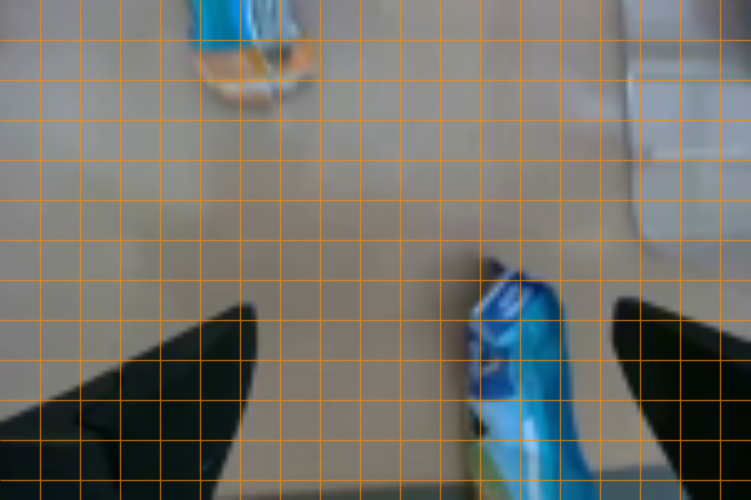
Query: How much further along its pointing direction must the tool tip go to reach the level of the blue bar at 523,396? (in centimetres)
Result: That'd be 4.8 centimetres.
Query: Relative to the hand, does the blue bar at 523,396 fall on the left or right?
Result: Pretty sure it's right.
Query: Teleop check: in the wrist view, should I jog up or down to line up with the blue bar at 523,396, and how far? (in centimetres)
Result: Around 5.9 centimetres down, I think.
